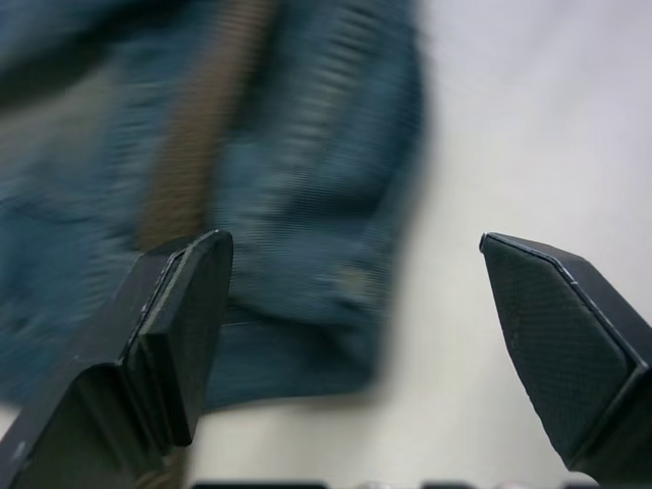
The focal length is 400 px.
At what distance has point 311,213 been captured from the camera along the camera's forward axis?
0.159 m

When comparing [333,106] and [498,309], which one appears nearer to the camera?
[498,309]

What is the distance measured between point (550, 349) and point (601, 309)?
0.045ft

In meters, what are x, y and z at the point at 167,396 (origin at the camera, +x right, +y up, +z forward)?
(-0.026, -0.025, 0.064)

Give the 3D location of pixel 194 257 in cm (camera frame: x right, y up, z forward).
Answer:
(-2.4, -0.3, 7.4)

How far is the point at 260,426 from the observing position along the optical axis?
0.153m

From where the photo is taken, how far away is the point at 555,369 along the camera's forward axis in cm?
7.2

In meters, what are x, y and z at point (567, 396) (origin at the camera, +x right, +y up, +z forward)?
(0.043, -0.027, 0.069)

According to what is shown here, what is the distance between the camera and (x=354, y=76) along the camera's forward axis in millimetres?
178

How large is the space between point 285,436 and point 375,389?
0.127ft

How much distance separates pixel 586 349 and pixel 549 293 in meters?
0.012

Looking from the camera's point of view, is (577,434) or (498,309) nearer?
(577,434)

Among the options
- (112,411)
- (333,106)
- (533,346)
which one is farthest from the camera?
(333,106)

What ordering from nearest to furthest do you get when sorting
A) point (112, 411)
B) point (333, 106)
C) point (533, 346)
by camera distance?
point (112, 411) → point (533, 346) → point (333, 106)

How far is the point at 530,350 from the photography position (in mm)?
80

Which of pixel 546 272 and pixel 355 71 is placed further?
pixel 355 71

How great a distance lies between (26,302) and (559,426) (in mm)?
223

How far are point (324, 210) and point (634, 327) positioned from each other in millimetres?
113

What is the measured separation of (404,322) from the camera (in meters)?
0.149

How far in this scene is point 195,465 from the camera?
153mm

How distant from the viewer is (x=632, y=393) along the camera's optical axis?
2.25 inches

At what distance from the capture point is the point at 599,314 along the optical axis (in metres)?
0.063

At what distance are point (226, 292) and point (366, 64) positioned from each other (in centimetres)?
13.4
